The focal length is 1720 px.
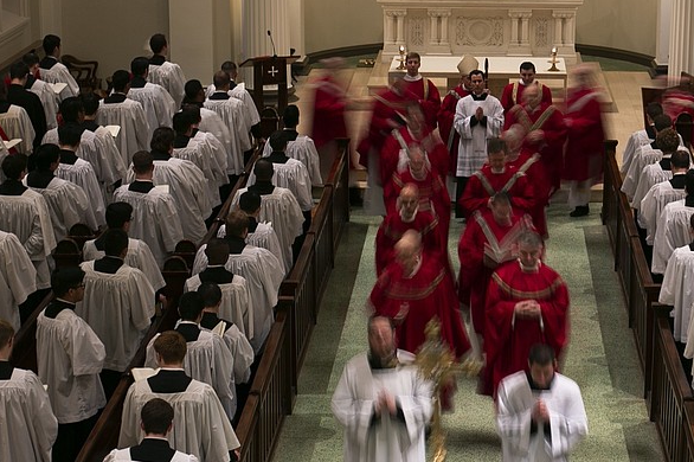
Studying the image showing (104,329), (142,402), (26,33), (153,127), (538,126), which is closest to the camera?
(142,402)

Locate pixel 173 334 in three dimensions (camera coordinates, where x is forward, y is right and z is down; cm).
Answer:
(1019, -102, 61)

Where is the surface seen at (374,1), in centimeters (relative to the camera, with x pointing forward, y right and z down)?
(3045, 49, -406)

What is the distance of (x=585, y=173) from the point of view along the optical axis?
1594 cm

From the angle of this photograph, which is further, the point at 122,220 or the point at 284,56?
the point at 284,56

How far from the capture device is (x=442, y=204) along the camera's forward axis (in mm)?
14714

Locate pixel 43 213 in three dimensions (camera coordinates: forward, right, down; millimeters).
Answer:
(14658, -2553, -144)

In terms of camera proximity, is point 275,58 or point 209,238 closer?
point 209,238

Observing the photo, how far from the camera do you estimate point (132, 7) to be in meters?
24.0

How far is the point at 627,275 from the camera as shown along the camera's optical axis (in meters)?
15.9

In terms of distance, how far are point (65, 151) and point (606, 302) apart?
17.3ft

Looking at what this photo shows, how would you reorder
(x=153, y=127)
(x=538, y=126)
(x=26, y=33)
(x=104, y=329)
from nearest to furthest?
(x=104, y=329) < (x=538, y=126) < (x=153, y=127) < (x=26, y=33)

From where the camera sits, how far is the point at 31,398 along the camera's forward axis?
1059cm

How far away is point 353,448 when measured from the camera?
1003cm

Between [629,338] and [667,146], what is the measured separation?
6.74 ft

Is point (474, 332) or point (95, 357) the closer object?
point (95, 357)

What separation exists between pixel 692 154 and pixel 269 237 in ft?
16.1

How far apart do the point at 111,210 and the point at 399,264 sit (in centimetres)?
248

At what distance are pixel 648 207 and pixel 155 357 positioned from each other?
600 centimetres

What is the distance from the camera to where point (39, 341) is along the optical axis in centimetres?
1175

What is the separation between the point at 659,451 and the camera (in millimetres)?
12741

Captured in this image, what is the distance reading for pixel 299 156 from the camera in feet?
57.8

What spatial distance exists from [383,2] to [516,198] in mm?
11828
